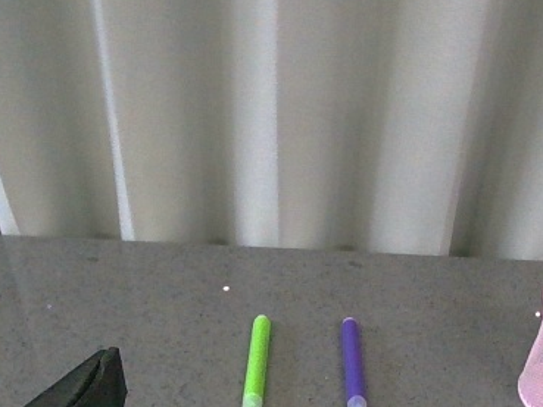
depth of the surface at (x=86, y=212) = 70 centimeters
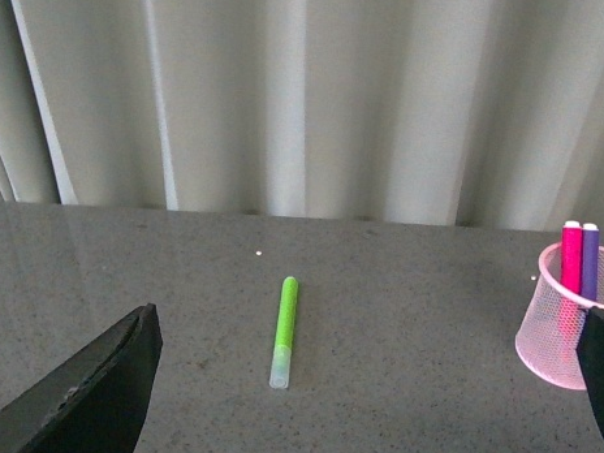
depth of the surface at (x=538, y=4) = 54 centimeters
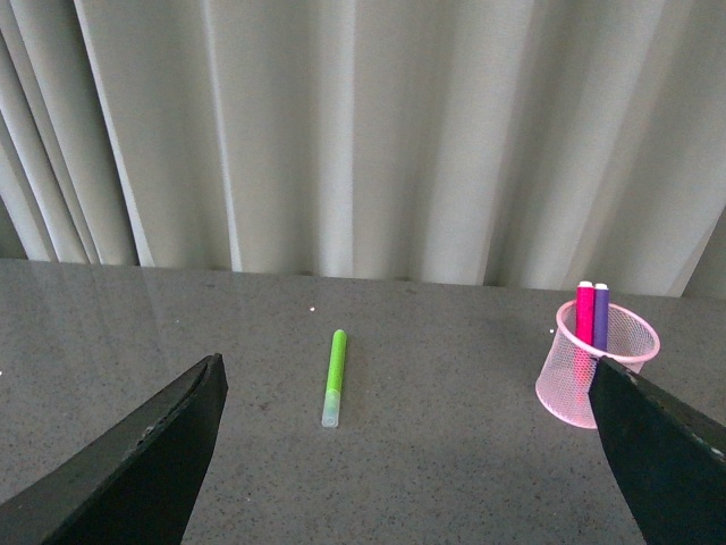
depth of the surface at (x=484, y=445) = 42 centimeters
